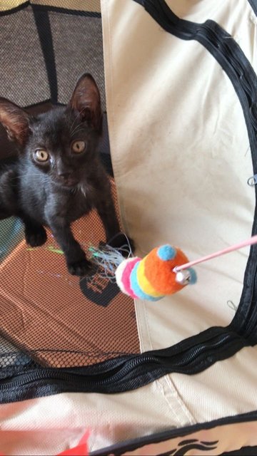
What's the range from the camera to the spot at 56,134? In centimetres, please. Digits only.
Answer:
59.9
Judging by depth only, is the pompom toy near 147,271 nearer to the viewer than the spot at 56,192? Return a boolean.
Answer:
true
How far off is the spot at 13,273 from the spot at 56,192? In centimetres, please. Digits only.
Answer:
10.2
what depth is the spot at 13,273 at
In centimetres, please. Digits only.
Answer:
67.3
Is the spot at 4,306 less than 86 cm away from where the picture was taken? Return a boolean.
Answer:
true
